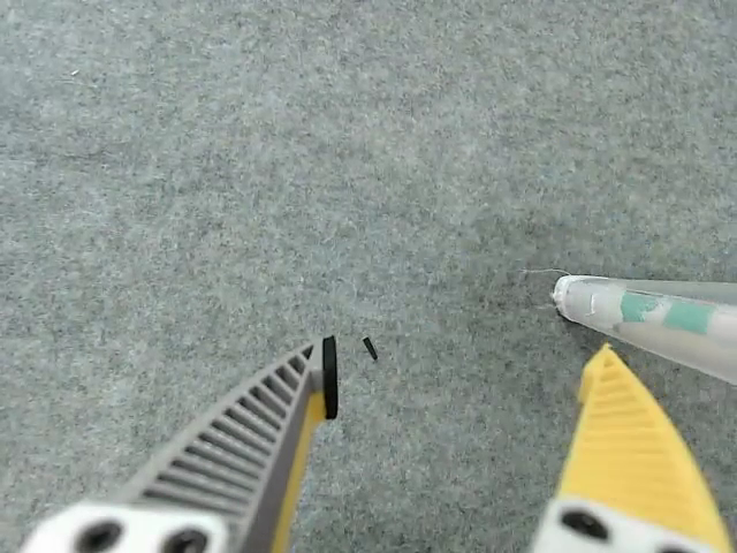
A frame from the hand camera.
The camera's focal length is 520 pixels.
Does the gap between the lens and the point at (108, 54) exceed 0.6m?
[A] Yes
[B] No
B

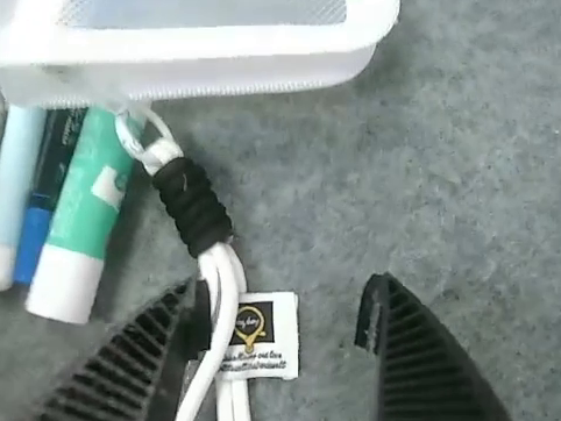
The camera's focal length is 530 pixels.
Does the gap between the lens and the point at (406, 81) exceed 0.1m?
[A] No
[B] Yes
B

